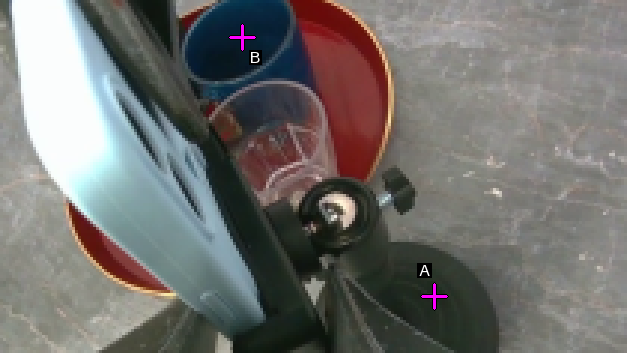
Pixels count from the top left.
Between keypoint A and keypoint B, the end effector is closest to keypoint A.
